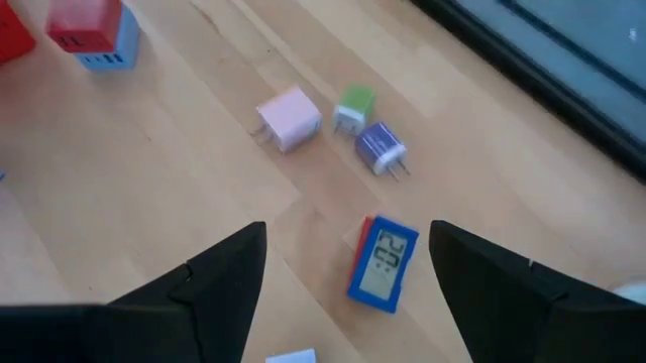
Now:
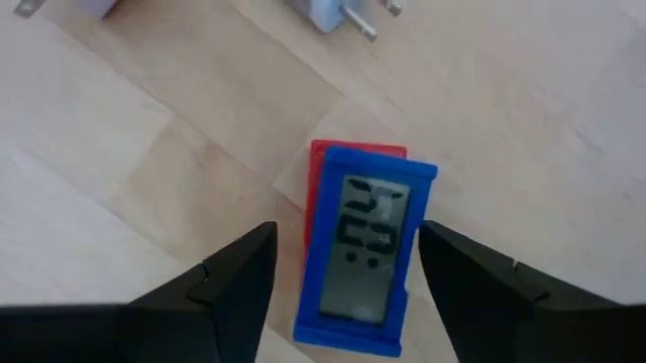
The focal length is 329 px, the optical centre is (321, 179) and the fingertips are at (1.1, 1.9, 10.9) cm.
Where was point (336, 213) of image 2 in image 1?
[374, 244]
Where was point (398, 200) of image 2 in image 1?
[402, 245]
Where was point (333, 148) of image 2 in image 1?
[378, 217]
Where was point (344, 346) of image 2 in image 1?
[369, 305]
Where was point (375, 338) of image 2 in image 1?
[384, 304]
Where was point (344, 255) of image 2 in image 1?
[375, 264]
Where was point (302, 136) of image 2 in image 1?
[359, 217]
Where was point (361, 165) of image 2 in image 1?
[388, 226]
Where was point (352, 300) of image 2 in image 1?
[375, 286]
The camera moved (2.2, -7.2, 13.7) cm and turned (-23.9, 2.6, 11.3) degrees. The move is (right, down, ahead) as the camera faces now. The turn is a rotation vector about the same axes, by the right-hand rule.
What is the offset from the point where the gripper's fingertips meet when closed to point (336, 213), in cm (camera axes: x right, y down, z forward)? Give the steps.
In image 1: (374, 244)
Lens distortion: small
Without the rotation = (374, 244) rotated by (23.9, -2.6, -11.3) degrees = (357, 95)
Disparity in y = 95 - 213 = -118 px
Pixels from centre = 95 - 179 = -84 px
Depth = (focal length * move down - pixels from centre * move ahead) / disparity = (329 * (-7.2) - (-84) * 13.7) / (-118) = (-2368.8 - (-1150.8)) / (-118) = -1218 / (-118) = 10.3 cm
Right of the camera = (x - centre x) * depth / focal length = (336 - 321) * 10.3 / 329 = 0.5 cm
Down from the camera = (y - centre y) * depth / focal length = (213 - 179) * 10.3 / 329 = 1.1 cm
From the fingertips = (right, down, depth) - fingertips = (0.5, 1.1, 10.3) - (1.1, 1.9, 10.9) = (-0.6, -0.8, -0.6) cm
Between the fingers? yes
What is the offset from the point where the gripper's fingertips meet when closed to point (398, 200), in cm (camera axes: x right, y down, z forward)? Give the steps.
In image 1: (402, 245)
Lens distortion: small
Without the rotation = (402, 245) rotated by (23.9, -2.6, -11.3) degrees = (385, 91)
Disparity in y = 91 - 200 = -109 px
Pixels from centre = 91 - 179 = -88 px
Depth = (focal length * move down - pixels from centre * move ahead) / disparity = (329 * (-7.2) - (-88) * 13.7) / (-109) = (-2368.8 - (-1205.6)) / (-109) = -1163.2 / (-109) = 10.7 cm
Right of the camera = (x - centre x) * depth / focal length = (398 - 321) * 10.7 / 329 = 2.5 cm
Down from the camera = (y - centre y) * depth / focal length = (200 - 179) * 10.7 / 329 = 0.7 cm
From the fingertips = (right, down, depth) - fingertips = (2.5, 0.7, 10.7) - (1.1, 1.9, 10.9) = (1.4, -1.2, -0.2) cm
Between the fingers? maybe
